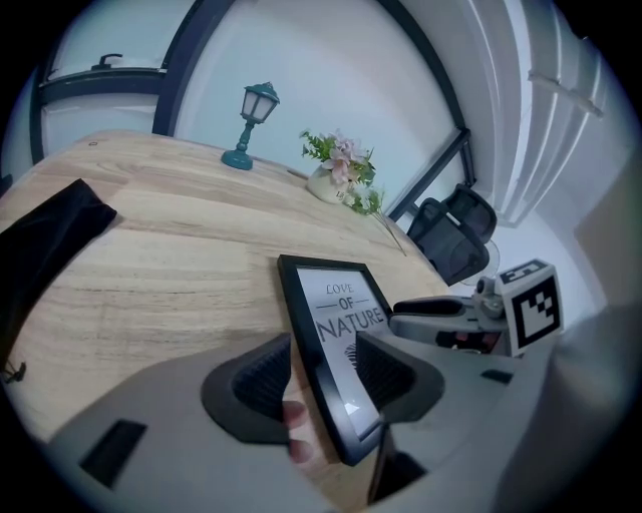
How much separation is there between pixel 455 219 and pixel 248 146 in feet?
3.463

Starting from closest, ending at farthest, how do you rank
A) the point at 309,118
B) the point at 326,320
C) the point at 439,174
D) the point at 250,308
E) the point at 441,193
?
the point at 250,308
the point at 326,320
the point at 309,118
the point at 439,174
the point at 441,193

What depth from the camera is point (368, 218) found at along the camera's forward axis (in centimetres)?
53.6

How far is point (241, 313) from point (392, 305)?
9.09 inches

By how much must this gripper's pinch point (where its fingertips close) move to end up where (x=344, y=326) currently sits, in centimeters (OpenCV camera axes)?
(1.4, 1.9, 3.9)

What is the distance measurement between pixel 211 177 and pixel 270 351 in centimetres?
27.9

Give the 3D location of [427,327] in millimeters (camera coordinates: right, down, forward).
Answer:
(110, 74, 131)

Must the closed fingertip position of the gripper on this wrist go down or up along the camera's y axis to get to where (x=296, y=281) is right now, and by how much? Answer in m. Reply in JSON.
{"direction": "up", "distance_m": 0.029}

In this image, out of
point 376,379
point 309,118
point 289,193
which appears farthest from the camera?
point 309,118

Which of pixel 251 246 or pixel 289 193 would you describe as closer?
pixel 251 246

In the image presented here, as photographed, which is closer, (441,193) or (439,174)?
(439,174)

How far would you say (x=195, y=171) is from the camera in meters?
0.189

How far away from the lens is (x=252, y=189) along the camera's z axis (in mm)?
245

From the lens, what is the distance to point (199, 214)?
146mm

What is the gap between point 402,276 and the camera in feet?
1.163

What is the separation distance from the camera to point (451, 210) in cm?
60.1

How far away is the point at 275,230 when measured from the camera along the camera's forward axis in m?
0.205

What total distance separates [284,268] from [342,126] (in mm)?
882

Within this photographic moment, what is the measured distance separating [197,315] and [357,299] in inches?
6.80

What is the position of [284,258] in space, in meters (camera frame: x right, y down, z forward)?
(-0.043, 0.001, 0.162)

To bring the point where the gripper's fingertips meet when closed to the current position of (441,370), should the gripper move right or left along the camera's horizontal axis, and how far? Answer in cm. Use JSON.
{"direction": "right", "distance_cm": 4.0}

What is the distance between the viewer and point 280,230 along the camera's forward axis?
0.210 m

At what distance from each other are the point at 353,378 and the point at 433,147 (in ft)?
5.018

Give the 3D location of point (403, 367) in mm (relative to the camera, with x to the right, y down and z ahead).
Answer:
(36, 49, 53)

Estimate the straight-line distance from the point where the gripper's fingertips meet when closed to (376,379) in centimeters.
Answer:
4.9

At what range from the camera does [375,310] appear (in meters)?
0.195

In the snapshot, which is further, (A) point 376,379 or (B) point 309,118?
(B) point 309,118
